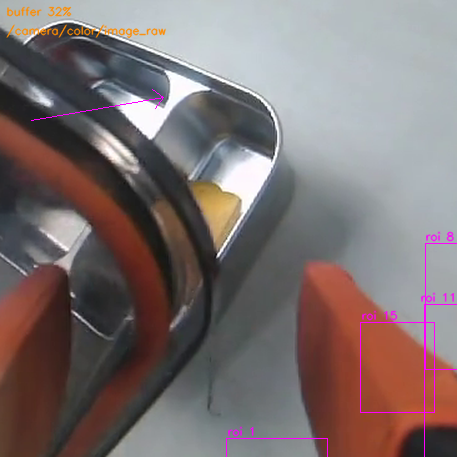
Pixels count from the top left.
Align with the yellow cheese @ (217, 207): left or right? Right.
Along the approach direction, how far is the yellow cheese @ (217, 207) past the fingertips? Approx. 0.215 m.
